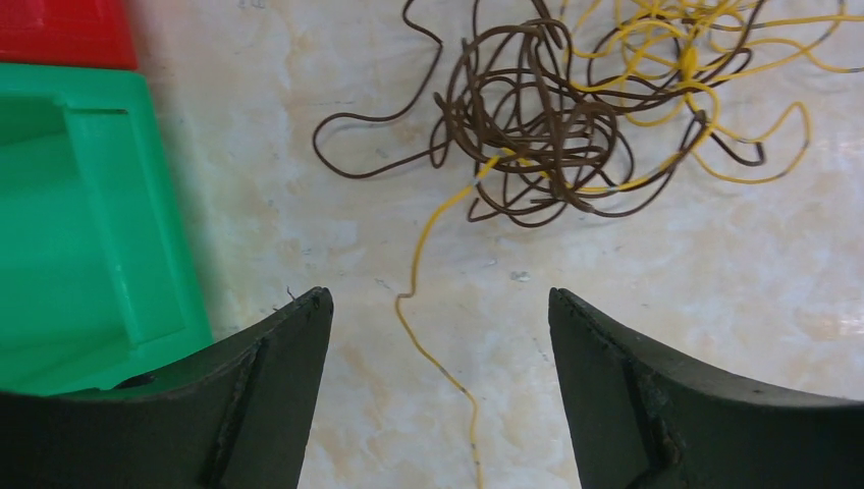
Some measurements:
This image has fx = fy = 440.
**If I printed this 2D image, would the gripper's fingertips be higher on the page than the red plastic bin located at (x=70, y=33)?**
Nope

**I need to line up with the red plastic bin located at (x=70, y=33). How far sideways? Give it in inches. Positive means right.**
-5.3

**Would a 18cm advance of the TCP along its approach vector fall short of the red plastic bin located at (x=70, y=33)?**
Nope

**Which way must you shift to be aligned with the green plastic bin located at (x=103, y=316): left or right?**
left

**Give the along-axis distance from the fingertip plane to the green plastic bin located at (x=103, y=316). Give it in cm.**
3.1

